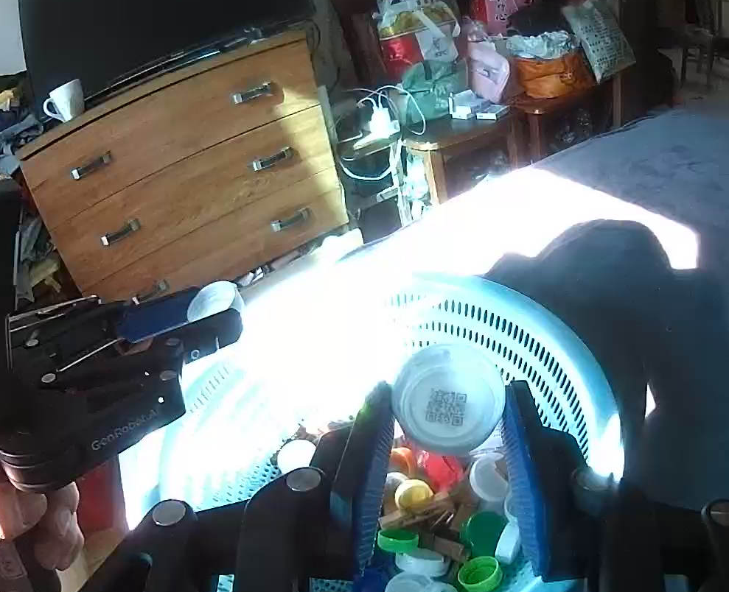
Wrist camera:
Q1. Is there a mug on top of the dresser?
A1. Yes, a white one.

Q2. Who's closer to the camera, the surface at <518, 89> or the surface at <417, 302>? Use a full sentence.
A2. Between the surface at <417, 302> and the surface at <518, 89>, the nearer to the camera turns out to be the surface at <417, 302>.

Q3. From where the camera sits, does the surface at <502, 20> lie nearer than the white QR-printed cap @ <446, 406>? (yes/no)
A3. No.

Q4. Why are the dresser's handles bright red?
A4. They aren't red; they're dark and silvery metal.

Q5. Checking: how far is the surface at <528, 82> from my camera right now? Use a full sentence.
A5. The distance between the lens and the surface at <528, 82> is 140.4 cm.

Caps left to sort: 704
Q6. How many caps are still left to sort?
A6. 704 caps

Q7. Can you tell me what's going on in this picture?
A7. A gripper is holding a white cap with a QR code over a light blue basket of colorful bottle caps, while a second gripper holds another cap to the left, in a sunlit room with a wooden dresser.

